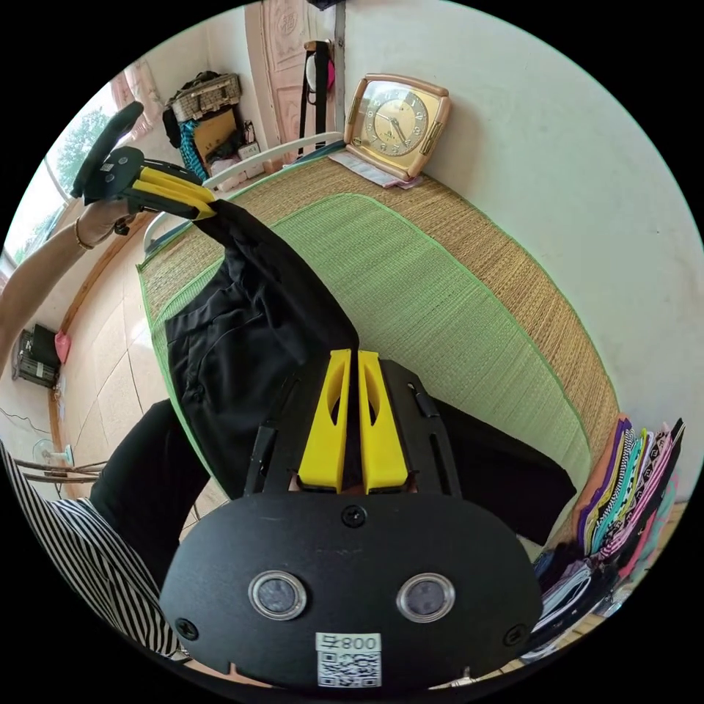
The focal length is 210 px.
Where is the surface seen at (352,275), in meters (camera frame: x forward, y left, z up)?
(0.401, 0.009, 0.165)

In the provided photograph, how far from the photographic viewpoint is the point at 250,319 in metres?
0.355

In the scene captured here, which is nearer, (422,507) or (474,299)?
(422,507)

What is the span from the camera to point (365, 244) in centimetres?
42.2

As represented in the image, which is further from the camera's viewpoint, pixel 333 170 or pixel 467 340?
pixel 333 170

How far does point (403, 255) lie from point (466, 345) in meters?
0.234

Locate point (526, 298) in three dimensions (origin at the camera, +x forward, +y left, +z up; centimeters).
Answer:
(40.3, -42.7, 14.8)

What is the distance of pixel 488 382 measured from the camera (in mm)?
351

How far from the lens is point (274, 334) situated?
1.141 ft

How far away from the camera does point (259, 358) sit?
33.8 cm

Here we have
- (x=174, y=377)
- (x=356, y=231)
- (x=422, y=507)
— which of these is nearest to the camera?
(x=422, y=507)

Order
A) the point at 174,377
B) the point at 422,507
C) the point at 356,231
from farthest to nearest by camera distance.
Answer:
the point at 356,231 → the point at 174,377 → the point at 422,507

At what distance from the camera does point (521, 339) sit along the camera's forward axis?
0.374 m

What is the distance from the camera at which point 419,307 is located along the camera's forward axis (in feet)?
1.264

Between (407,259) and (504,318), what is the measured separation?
253mm

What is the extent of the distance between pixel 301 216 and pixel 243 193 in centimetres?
27.5

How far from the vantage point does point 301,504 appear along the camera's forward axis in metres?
0.047

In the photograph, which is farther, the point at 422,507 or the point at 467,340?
the point at 467,340

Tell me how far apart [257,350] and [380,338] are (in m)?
0.223

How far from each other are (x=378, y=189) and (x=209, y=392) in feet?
2.162

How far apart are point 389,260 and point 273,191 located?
44.0cm

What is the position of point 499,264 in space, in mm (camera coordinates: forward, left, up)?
(425, -364, 237)

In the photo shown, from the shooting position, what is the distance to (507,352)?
0.366m
